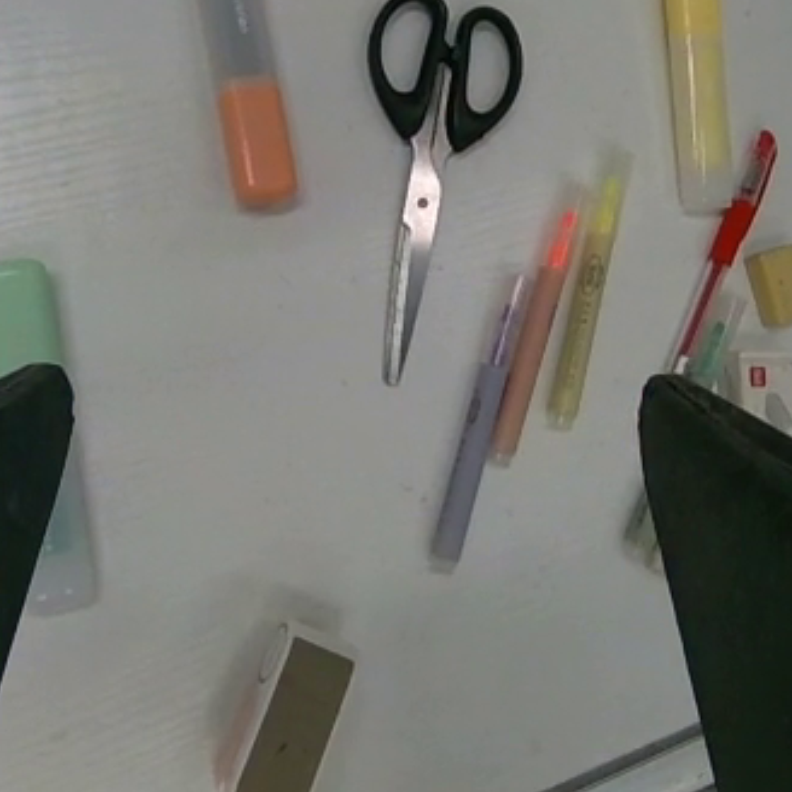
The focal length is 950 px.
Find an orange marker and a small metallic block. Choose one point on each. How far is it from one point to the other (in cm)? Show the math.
Orange marker: pixel (245, 54), depth ≈ 34.5 cm
Small metallic block: pixel (286, 730), depth ≈ 30.4 cm
Difference in the image plane ≈ 22.9 cm
Depth difference = 34.5 - 30.4 = 4.1 cm
Total distance = √(difference in the image plane² + depth difference²) = √(22.9² + 4.1²) = 23.3 cm
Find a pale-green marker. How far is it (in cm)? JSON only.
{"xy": [20, 319], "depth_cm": 31.3}
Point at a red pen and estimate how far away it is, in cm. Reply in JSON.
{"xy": [728, 242], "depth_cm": 40.5}
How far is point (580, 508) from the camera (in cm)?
37.9
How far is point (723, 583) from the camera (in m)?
0.11
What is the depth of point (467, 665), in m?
0.36
